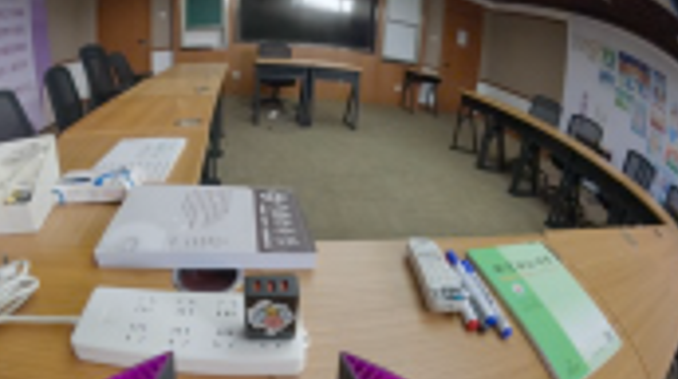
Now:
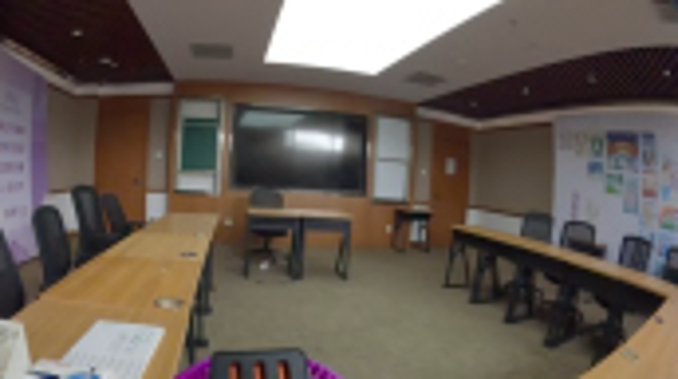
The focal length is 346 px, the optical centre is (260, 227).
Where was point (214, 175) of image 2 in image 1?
[221, 30]
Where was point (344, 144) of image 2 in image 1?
[353, 5]
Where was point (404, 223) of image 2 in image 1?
[413, 84]
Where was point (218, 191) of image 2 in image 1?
[225, 45]
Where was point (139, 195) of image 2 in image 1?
[145, 53]
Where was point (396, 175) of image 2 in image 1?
[406, 38]
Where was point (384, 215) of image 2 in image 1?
[393, 74]
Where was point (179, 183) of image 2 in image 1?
[184, 40]
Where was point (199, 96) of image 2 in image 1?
out of view
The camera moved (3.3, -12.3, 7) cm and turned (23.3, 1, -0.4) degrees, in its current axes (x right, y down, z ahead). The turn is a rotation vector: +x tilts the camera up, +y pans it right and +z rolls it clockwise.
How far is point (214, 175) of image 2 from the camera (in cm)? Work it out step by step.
In image 1: (221, 30)
Lens distortion: too large to triangulate
Depth ≈ 556.7 cm
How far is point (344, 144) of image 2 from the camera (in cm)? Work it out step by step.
In image 1: (353, 5)
Lens distortion: too large to triangulate
Depth ≈ 568.9 cm
